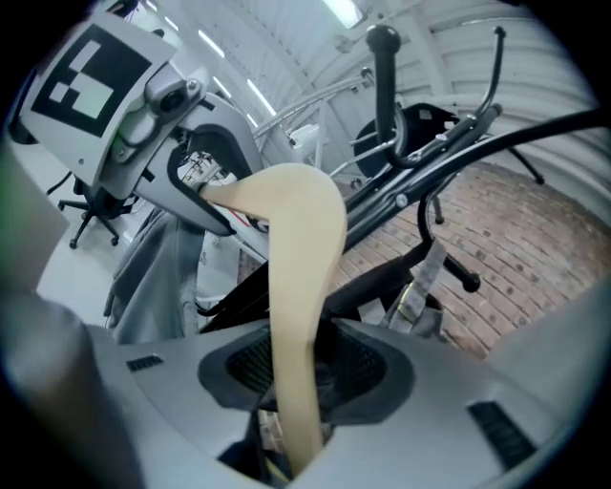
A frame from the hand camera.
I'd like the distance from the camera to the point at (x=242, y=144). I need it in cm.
10.6 cm
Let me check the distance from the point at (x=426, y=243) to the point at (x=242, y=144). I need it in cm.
19.5 cm
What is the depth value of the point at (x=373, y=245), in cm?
67.2 cm
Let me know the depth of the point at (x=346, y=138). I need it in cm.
77.4 cm
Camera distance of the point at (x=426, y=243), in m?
0.120 m
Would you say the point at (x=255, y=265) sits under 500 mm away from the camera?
no
